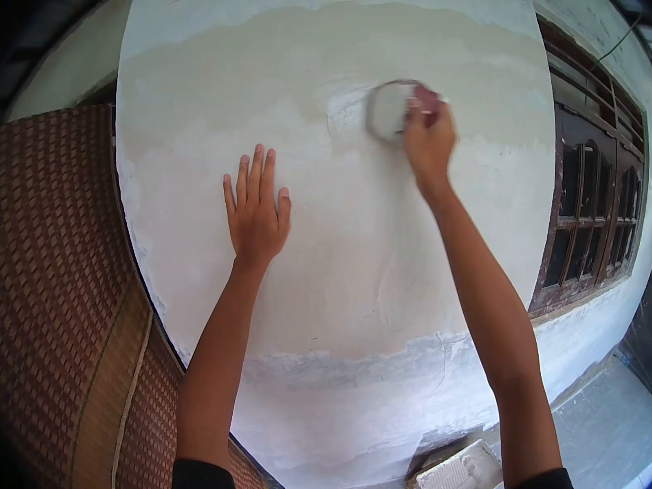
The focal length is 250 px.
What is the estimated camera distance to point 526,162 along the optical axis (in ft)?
1.20

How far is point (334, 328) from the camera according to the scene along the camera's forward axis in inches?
18.54

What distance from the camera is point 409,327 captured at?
48.2cm

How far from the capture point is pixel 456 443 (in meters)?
0.84

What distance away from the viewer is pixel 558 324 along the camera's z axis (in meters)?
0.53

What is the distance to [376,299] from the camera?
45.2 centimetres

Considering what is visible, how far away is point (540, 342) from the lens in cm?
57.7

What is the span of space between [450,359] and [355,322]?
29.8cm

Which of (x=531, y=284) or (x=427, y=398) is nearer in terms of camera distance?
(x=531, y=284)

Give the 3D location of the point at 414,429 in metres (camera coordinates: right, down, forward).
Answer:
(0.306, 0.667, 0.674)

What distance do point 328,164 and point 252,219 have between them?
140mm

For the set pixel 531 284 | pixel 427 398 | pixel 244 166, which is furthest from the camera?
pixel 427 398

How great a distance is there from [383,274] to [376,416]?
0.50 metres

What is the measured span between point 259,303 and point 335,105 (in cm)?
36.4

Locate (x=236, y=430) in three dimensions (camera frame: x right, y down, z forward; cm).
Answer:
(-31.1, 60.8, 61.8)

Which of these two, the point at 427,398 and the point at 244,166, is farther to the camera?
the point at 427,398

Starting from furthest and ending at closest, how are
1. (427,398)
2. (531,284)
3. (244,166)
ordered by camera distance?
(427,398) → (531,284) → (244,166)

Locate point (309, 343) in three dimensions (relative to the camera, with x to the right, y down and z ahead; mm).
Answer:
(-35, 202, 483)

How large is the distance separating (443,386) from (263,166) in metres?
0.71

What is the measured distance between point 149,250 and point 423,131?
501mm

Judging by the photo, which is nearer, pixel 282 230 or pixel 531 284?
pixel 282 230

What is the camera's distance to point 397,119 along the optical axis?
12.10 inches

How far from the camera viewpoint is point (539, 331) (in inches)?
21.69
